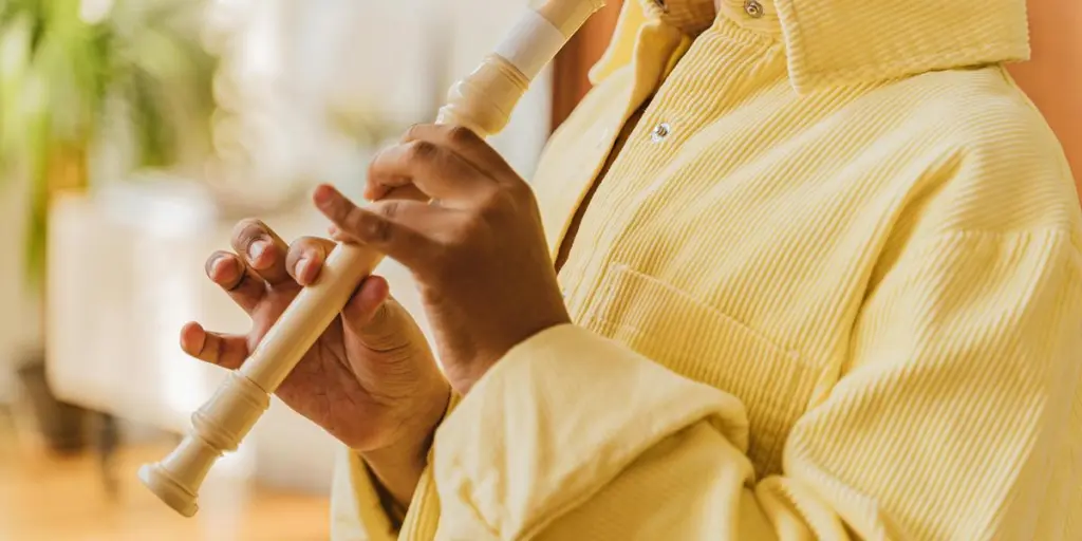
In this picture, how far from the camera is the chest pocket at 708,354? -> 73.3 centimeters
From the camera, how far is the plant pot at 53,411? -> 260.2 centimeters
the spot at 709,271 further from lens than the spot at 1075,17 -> Nope
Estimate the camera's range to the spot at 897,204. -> 69.8 centimeters
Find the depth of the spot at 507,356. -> 68.3 centimeters
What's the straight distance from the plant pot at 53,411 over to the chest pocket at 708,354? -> 203.7 centimeters
